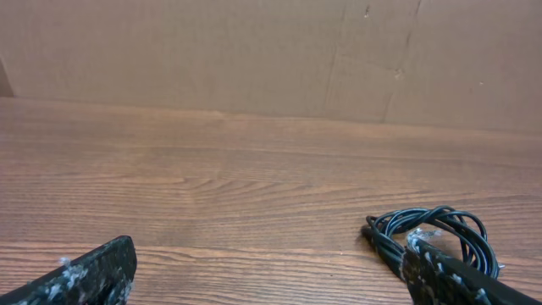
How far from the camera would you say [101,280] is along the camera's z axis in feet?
0.251

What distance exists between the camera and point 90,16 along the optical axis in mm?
512

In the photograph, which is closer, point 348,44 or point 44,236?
point 44,236

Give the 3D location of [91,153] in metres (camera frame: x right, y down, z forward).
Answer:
(-0.278, 0.001, 0.423)

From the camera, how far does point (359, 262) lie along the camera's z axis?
0.296m

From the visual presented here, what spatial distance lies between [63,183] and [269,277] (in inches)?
11.71

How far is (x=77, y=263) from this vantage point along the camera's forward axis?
70mm

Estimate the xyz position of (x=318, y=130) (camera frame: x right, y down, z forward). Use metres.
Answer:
(0.098, -0.048, 0.572)

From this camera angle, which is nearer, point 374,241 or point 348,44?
point 374,241

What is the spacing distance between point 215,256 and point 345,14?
49.0 cm

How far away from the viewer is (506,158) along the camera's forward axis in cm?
54.4

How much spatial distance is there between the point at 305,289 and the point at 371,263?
3.25 inches

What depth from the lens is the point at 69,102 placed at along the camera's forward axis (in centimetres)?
57.8

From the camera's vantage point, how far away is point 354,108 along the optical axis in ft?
2.038

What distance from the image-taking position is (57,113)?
0.527 meters

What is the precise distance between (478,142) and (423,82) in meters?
0.177

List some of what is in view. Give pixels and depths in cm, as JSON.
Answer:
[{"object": "plain cardboard wall", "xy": [253, 51], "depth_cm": 55.5}]

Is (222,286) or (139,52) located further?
(139,52)
